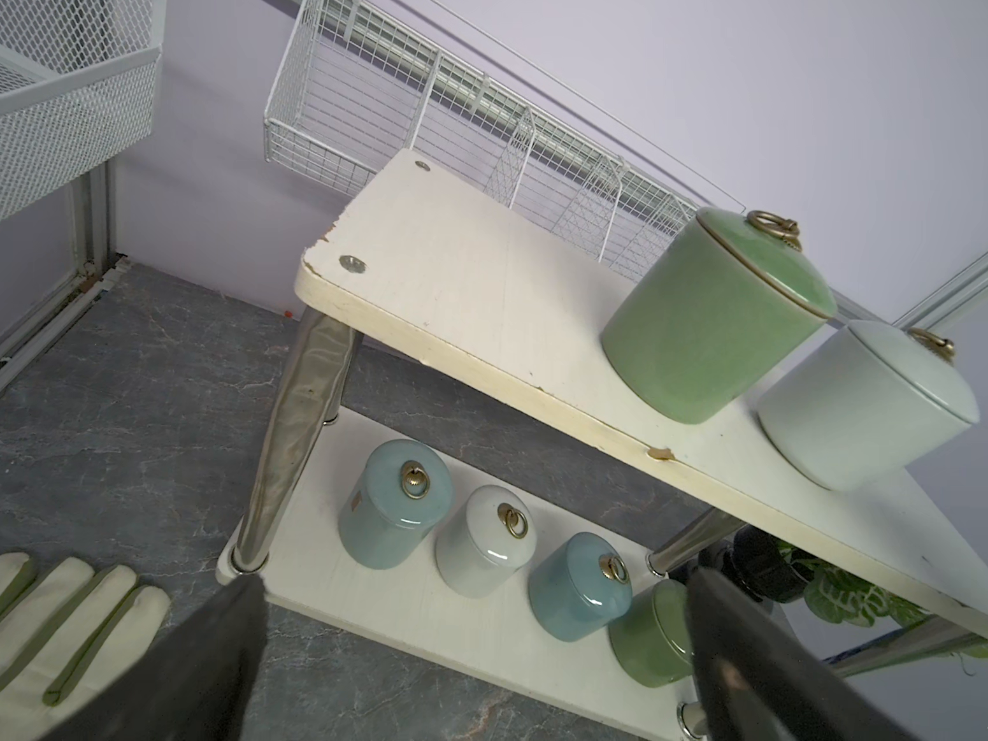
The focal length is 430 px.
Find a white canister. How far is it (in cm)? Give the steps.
Pixel: (488, 538)
Edge pixels: (446, 581), (524, 503)
Apparent size = √((524 − 446)² + (581 − 503)²) = 110 px
Physical size ≈ 10.1 cm
Distance from the camera = focal length × physical size / apparent size = 430 × 10.1 / 110 = 39.5 cm
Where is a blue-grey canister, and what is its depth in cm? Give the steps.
Pixel: (399, 500)
Edge pixels: (347, 551), (435, 454)
Apparent size = √((435 − 347)² + (551 − 454)²) = 131 px
Physical size ≈ 11.2 cm
Distance from the camera = focal length × physical size / apparent size = 430 × 11.2 / 131 = 36.8 cm
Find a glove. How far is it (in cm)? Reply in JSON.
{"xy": [25, 647], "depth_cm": 29.8}
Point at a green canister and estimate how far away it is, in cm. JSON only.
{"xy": [730, 301], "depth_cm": 19.9}
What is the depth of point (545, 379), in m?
0.20
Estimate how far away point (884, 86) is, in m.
0.51
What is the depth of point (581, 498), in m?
0.69
